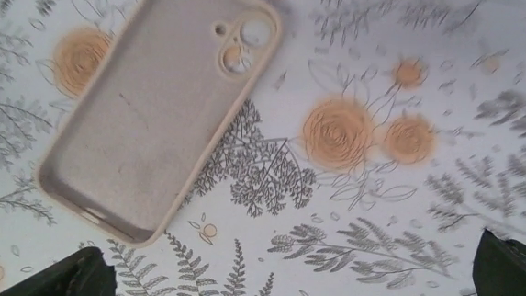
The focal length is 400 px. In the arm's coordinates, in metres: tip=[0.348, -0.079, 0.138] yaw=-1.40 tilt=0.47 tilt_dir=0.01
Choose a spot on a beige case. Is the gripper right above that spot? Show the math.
Beige case: at (187, 58)
Going straight down, the gripper lands at: (286, 190)
Gap right in the image ≈ -0.055 m
Gap up in the image ≈ 0.074 m
Image right, in the arm's axes = (cos(yaw), sin(yaw)) = (cos(-1.40), sin(-1.40)) = (0.170, -0.985)
Image up, in the arm's axes = (-sin(yaw), cos(yaw)) = (0.985, 0.170)
Move = gap right × image right + gap up × image up = -0.055 × (0.170, -0.985) + 0.074 × (0.985, 0.170) = (0.064, 0.067) m
Target = tip + move = (0.348, -0.079) + (0.064, 0.067) = (0.412, -0.012) m
Distance to move = √(0.064² + 0.067²) = 0.093 m
Lined up (within 0.02 m)? 0.093 ≥ 0.02, so no
